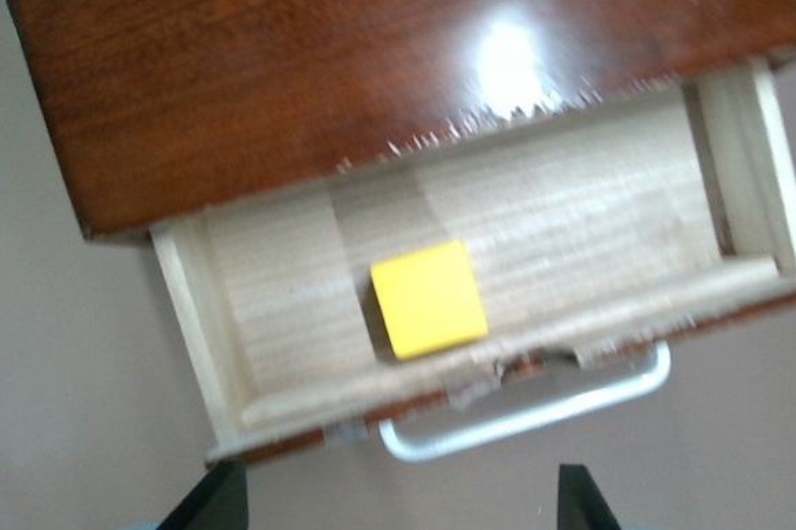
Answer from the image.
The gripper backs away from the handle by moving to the left.
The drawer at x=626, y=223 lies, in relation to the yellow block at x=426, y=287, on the right side of it in the image.
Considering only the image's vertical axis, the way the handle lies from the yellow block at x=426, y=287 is down.
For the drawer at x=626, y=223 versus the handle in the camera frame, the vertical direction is up.
